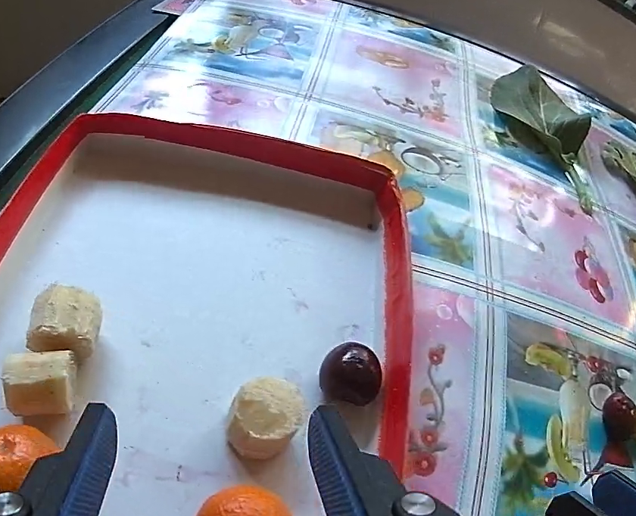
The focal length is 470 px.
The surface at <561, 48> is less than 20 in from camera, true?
nope
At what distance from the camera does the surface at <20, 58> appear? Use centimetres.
127.2 cm
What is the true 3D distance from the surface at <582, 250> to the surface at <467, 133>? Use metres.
0.140 m
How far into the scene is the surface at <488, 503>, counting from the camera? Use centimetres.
19.1 cm
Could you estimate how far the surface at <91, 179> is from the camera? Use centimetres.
25.6 cm
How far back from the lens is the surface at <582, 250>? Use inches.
12.9 in
